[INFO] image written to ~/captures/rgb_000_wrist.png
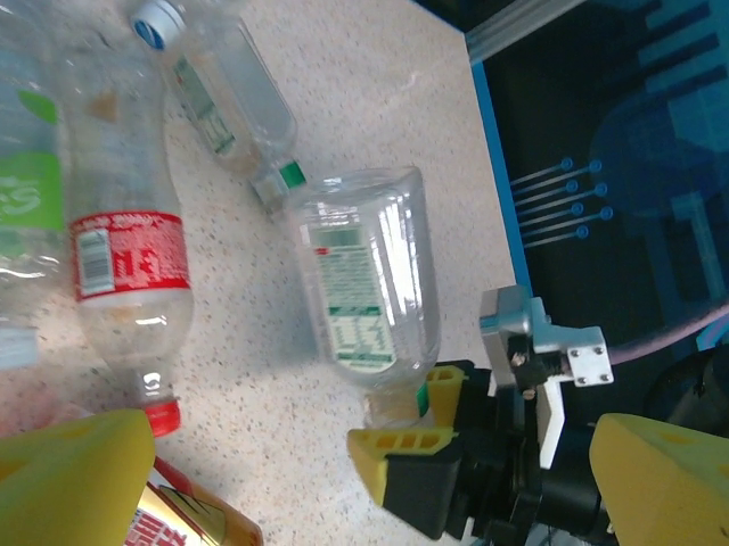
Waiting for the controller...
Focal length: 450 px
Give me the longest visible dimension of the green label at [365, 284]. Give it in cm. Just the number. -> 7
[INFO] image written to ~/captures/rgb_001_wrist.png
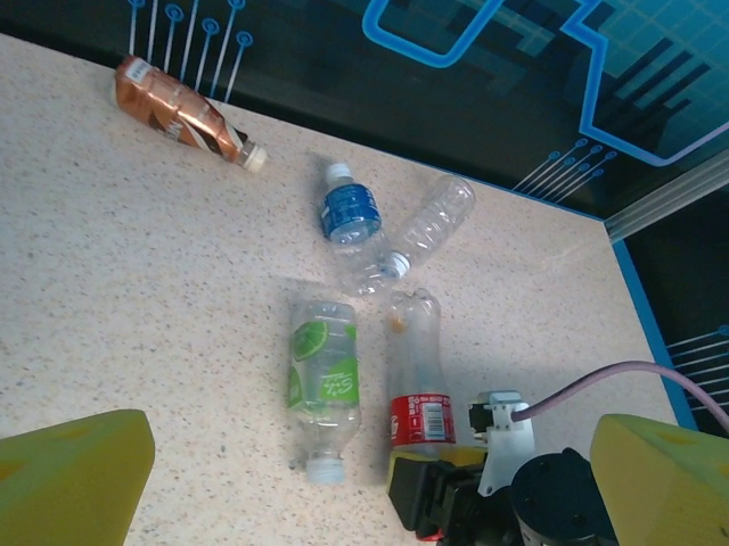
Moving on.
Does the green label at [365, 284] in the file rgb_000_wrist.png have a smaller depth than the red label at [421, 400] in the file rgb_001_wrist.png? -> Yes.
